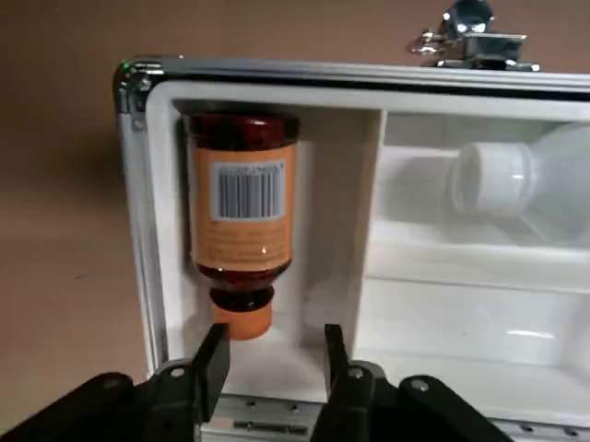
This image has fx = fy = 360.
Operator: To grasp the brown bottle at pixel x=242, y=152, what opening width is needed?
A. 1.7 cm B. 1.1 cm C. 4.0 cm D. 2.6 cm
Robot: C
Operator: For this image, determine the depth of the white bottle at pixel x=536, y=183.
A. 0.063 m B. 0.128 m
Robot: B
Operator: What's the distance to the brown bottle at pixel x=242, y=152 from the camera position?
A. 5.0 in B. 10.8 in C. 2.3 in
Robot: A
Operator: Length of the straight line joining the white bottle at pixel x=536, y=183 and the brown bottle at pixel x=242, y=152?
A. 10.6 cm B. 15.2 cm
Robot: A
